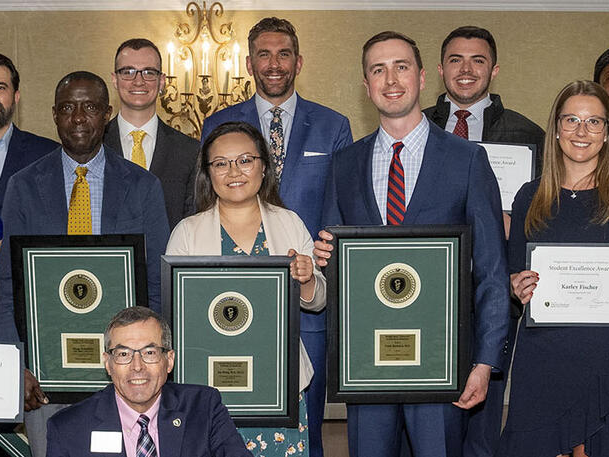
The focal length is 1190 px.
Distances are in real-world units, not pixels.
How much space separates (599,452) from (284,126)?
178 centimetres

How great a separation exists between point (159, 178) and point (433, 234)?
1430mm

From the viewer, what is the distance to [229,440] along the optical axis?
138 inches

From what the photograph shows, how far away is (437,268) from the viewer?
3893 millimetres

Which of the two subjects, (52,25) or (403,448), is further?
(52,25)

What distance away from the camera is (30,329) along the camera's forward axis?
13.1 ft

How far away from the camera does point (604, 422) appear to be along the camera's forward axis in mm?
4111

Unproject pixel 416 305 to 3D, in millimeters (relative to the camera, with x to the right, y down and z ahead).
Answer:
(360, 250, 3921)

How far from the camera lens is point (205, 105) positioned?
7.69 meters

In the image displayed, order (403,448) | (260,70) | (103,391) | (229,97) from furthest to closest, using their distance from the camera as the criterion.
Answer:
1. (229,97)
2. (260,70)
3. (403,448)
4. (103,391)

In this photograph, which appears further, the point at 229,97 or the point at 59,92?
the point at 229,97

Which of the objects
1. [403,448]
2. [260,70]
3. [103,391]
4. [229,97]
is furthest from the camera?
[229,97]

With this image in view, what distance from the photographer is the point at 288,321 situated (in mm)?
3829

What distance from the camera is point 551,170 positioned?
4.08 metres

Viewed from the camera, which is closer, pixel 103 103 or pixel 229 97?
pixel 103 103

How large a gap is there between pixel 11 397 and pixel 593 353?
76.0 inches

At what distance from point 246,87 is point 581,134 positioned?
3.99 meters

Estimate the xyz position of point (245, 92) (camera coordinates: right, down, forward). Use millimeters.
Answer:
(-386, -885, 7765)

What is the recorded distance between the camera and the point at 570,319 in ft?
13.2

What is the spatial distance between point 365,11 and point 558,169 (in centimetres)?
406

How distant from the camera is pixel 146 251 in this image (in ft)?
13.6

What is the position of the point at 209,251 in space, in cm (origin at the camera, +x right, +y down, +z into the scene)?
(-32, 8, 395)

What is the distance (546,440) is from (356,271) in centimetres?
88
